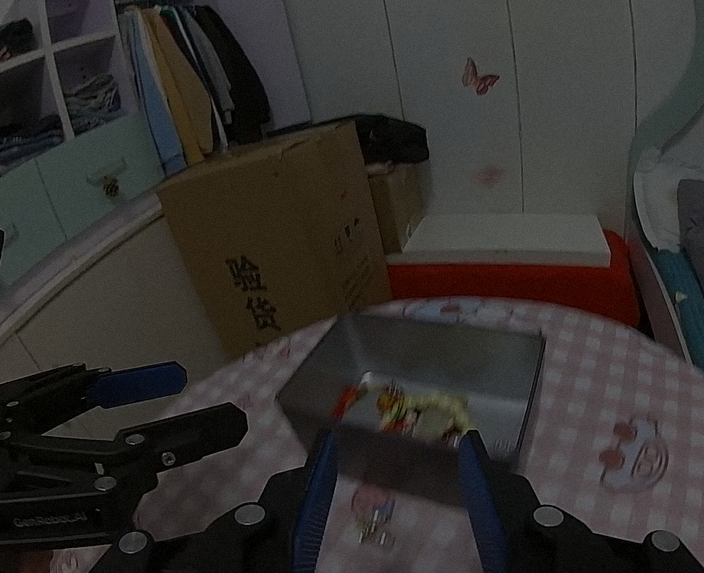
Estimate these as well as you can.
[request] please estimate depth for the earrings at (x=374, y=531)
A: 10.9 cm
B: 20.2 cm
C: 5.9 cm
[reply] B: 20.2 cm
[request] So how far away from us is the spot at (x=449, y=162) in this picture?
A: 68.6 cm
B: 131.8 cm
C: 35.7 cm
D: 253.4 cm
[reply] B: 131.8 cm
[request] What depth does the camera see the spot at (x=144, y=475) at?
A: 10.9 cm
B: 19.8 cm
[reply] A: 10.9 cm
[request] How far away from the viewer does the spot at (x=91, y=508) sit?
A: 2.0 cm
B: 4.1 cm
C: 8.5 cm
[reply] C: 8.5 cm
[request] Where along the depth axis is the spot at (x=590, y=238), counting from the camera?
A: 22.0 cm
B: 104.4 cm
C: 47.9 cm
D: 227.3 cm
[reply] B: 104.4 cm
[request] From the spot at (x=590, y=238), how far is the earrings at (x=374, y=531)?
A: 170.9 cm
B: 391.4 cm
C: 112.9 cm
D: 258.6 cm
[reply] C: 112.9 cm
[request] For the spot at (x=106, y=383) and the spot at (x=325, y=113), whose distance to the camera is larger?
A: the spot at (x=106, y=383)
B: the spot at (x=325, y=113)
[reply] B: the spot at (x=325, y=113)
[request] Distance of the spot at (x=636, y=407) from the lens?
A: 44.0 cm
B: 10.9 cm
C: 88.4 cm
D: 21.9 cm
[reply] D: 21.9 cm
